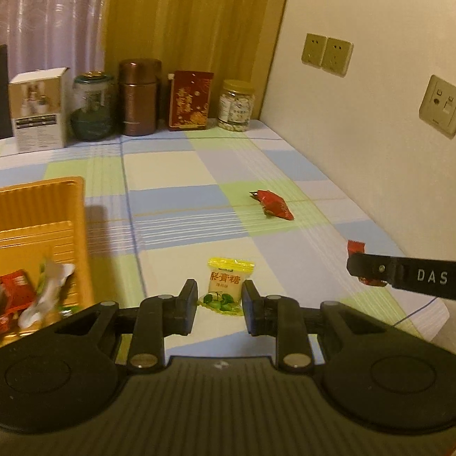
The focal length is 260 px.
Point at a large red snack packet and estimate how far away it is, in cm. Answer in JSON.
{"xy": [273, 205], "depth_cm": 43.8}
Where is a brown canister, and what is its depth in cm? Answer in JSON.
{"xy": [139, 75], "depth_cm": 53.8}
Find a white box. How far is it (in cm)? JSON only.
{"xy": [39, 94], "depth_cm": 42.7}
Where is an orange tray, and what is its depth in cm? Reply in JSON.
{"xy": [4, 232], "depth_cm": 31.7}
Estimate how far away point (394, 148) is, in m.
0.42
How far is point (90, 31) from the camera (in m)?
1.02
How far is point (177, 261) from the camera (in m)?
0.35
